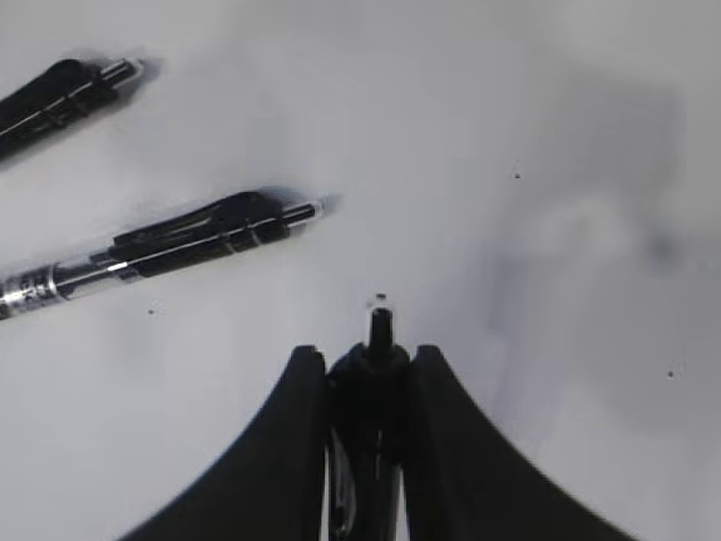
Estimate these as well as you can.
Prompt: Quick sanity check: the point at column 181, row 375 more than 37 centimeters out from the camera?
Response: no

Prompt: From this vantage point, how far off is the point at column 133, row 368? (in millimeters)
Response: 188 millimeters from the camera.

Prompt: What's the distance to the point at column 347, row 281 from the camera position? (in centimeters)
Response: About 17.7 centimeters.

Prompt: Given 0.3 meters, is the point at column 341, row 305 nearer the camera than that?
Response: yes

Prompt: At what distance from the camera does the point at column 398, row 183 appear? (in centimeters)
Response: Depth: 17.0 centimeters.

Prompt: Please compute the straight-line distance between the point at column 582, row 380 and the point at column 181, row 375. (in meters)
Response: Looks like 0.116 meters.

